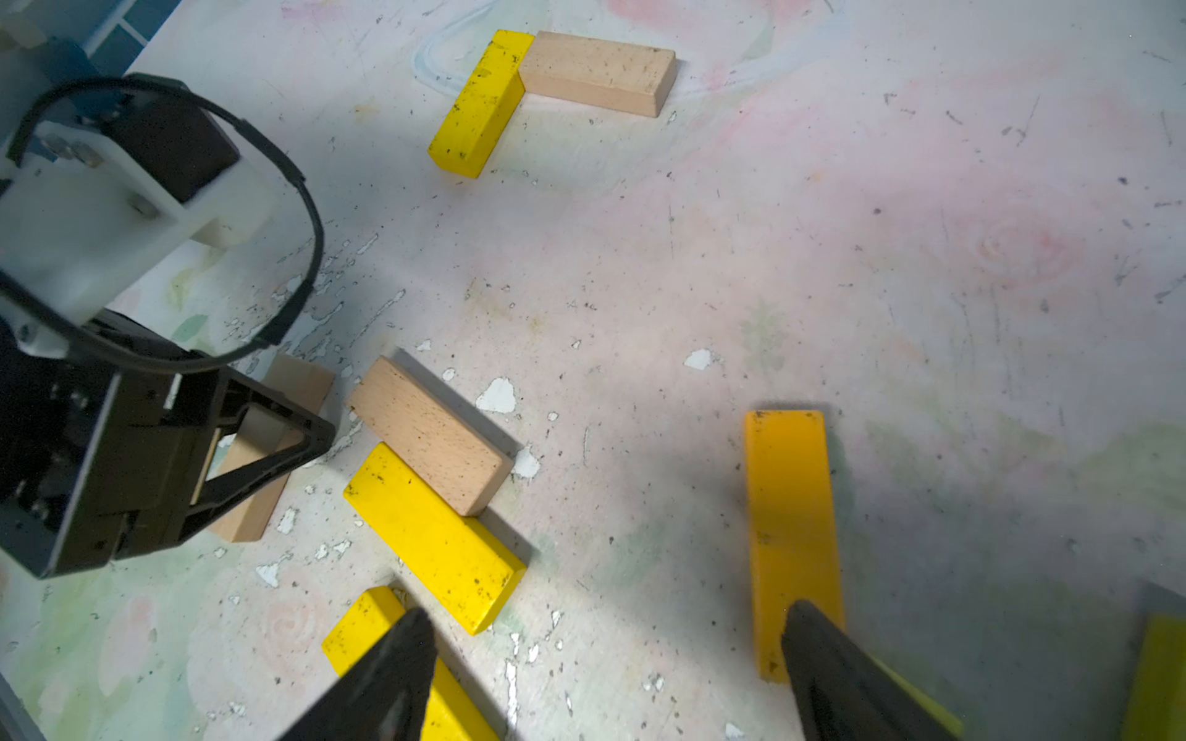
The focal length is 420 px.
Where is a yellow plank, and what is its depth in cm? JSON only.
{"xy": [451, 551], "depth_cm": 18.0}
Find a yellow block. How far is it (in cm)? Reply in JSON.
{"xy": [475, 121], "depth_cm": 24.9}
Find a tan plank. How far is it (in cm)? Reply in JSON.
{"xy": [451, 456], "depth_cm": 19.3}
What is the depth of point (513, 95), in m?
0.26
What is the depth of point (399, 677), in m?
0.08
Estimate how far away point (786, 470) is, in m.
0.16
